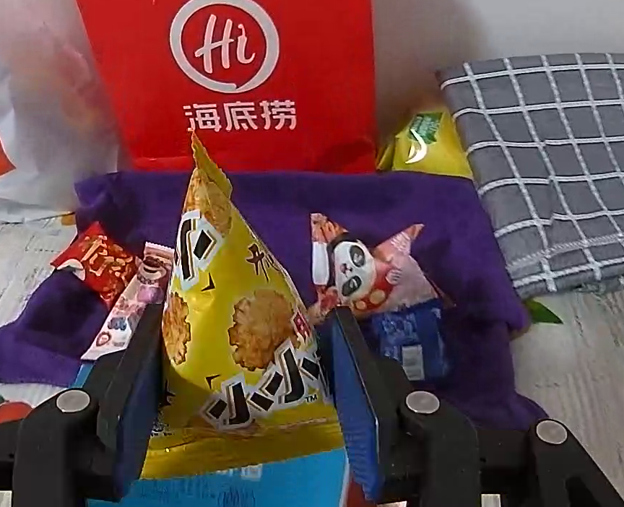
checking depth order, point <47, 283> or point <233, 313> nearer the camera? point <233, 313>
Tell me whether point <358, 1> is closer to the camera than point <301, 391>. No.
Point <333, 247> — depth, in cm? Looks like 30.0 cm.
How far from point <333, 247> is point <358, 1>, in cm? It comes to 17.4 cm.
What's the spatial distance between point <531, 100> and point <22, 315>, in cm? It comes to 47.3 cm.
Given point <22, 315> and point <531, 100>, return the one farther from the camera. Point <531, 100> is further.
